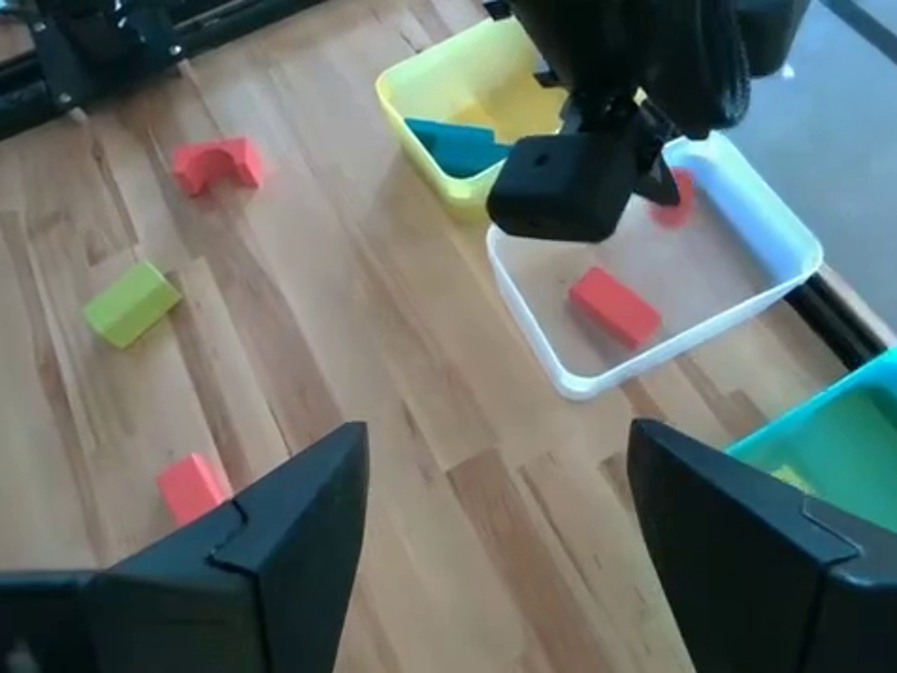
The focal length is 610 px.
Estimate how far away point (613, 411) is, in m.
0.421
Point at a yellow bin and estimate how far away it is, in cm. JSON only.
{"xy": [462, 83], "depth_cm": 52.1}
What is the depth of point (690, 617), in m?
0.084
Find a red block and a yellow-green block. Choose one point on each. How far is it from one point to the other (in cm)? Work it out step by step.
Red block: at (613, 304), depth ≈ 43.0 cm
Yellow-green block: at (140, 298), depth ≈ 44.8 cm
Offset across the image ≈ 34.4 cm
Depth offset = 44.8 - 43.0 = 1.8 cm
Distance = sqrt(offset across the image^2 + depth offset^2) = sqrt(34.4^2 + 1.8^2) = 34.4 cm
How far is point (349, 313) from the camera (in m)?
0.462
